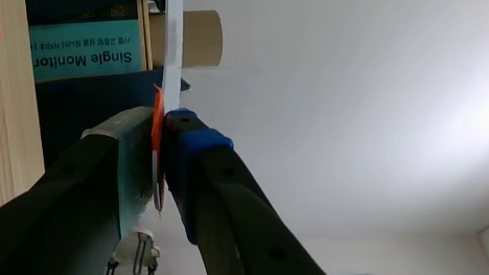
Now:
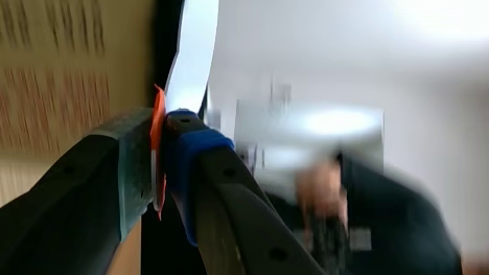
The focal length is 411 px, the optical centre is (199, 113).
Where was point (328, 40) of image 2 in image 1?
[298, 210]
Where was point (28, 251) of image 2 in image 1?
on the gripper
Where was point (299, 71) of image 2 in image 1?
hidden
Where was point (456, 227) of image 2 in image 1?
out of view
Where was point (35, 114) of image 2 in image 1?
out of view
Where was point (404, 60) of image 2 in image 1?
[377, 216]
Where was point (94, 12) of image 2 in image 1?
out of view
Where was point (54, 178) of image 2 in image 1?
on the gripper
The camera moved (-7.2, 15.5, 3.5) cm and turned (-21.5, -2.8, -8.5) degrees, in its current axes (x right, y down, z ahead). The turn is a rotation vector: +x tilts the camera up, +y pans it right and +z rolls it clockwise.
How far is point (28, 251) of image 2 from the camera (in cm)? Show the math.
In image 1: it moves with the camera, so can't triangulate
Estimated depth ≈ 6.6 cm
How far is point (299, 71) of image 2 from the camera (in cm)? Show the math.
In image 1: hidden, so can't triangulate
Estimated depth ≈ 258.7 cm
